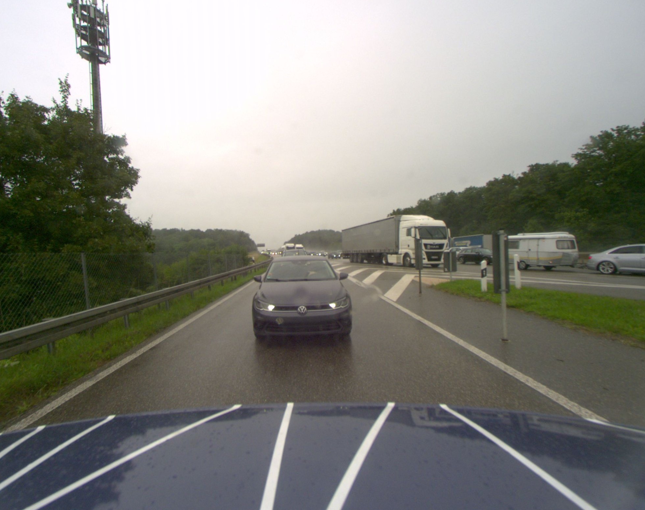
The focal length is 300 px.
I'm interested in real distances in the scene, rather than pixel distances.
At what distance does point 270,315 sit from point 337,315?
1.20m

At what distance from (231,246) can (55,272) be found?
17.0m

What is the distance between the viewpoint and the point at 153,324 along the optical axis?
6.85 metres

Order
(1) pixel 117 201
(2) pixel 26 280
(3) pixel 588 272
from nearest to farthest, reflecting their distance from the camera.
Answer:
(2) pixel 26 280 → (1) pixel 117 201 → (3) pixel 588 272

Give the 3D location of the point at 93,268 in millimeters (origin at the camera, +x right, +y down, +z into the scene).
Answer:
(-5730, 338, 6807)

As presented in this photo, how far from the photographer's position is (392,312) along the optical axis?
7971mm

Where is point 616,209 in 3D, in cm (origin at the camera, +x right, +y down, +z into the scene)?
(5643, -890, 6486)

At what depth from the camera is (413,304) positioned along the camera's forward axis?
29.0ft

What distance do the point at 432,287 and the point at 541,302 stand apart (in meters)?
3.51

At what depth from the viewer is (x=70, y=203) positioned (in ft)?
22.9

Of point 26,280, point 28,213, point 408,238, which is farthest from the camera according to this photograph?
point 408,238

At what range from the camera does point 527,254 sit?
60.4 feet

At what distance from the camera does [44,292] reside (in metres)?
6.42

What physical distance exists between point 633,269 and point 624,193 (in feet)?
260

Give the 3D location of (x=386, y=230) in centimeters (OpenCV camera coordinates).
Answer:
(511, -202, 2560)

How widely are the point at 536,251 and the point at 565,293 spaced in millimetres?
10132

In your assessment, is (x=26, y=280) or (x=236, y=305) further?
(x=236, y=305)

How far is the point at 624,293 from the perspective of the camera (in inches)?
367

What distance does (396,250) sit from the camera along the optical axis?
24.4m

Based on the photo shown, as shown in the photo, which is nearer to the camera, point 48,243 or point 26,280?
point 26,280

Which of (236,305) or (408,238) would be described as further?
(408,238)

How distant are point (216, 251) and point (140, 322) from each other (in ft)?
58.0

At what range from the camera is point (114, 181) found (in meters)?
9.23
